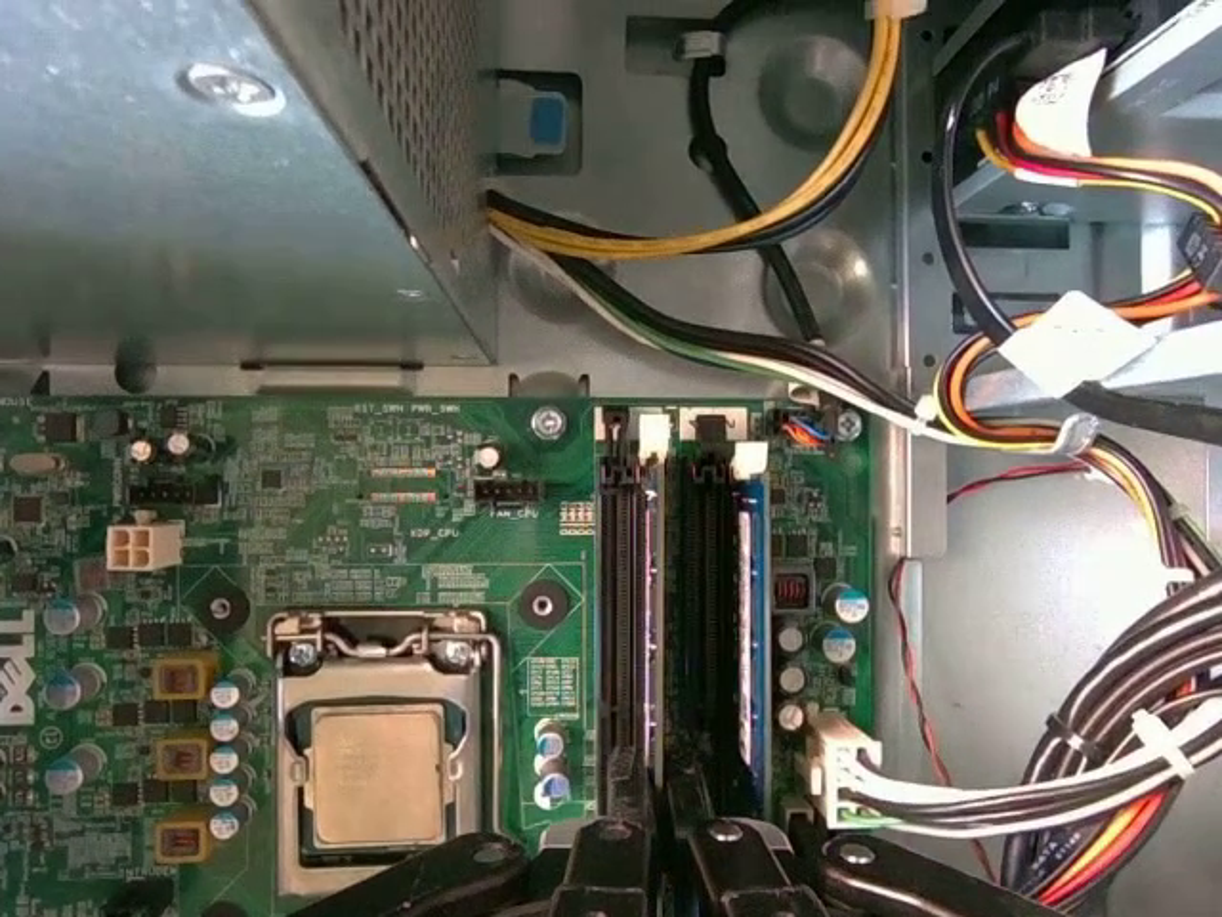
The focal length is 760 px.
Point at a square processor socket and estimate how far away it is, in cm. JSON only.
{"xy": [375, 791], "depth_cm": 17.3}
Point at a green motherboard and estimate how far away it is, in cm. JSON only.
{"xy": [302, 650], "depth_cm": 17.5}
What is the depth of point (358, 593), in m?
0.178
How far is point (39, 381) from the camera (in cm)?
18.1
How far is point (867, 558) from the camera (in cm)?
18.6
